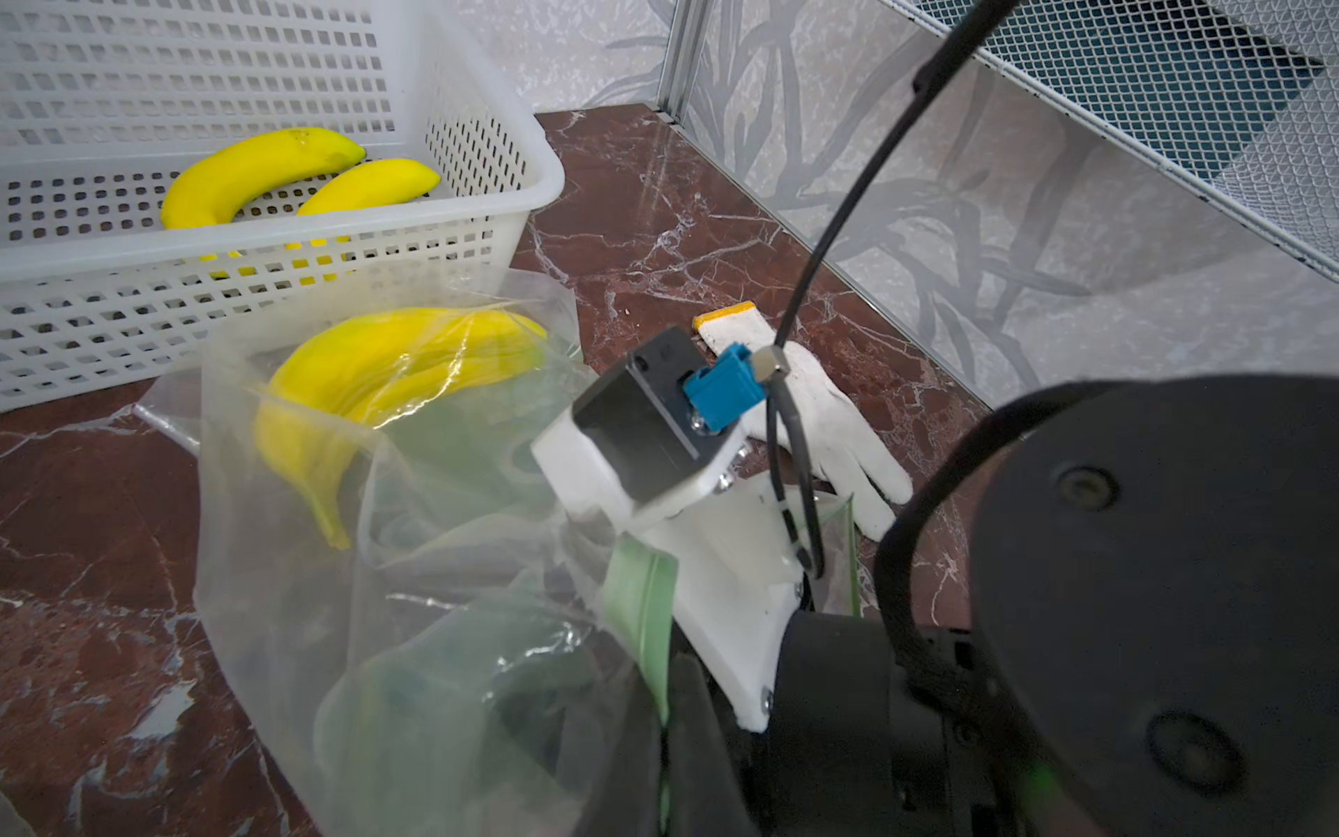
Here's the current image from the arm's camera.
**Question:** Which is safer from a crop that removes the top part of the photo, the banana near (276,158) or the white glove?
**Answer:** The white glove

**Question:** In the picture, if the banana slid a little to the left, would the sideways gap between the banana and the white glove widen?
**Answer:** Yes

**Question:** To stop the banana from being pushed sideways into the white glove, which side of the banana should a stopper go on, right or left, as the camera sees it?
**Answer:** Right

